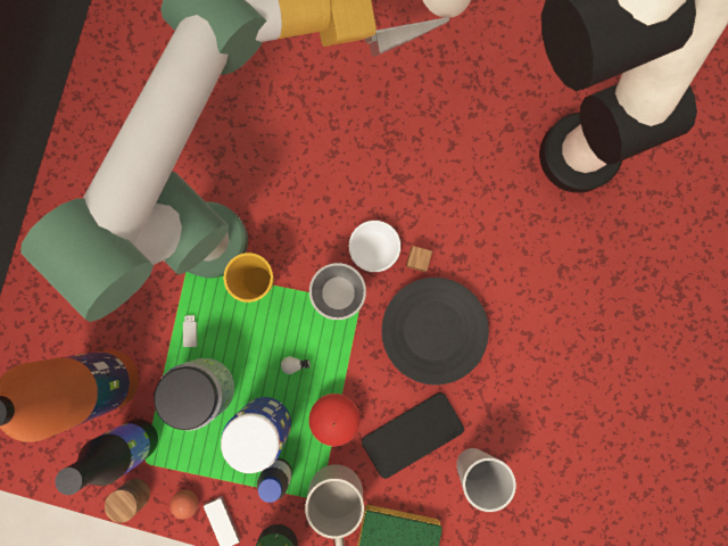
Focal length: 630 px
Input: So how far is the ball at column 183, row 504 from the phone at column 412, row 435? (in millimeters) Roughly is fine.
Output: 338
Input: How long would a straight line from the bottle at column 109, row 456 to the cup at column 337, row 291 be? (in millimeters) Roughly is fine.
Output: 377
Input: Estimate the true distance between the surface at column 324, row 441 and the surface at column 269, row 463. (in millimeters) Roughly is fine.
Output: 116
Input: Tell me: the bottle at column 109, row 456 or the phone at column 412, row 435, which is nearer the camera?
Output: bottle
Input: How much farther from the camera is the surface at column 269, row 463 than the surface at column 108, row 168? (in millimeters) Roughly is fine.
Output: 152
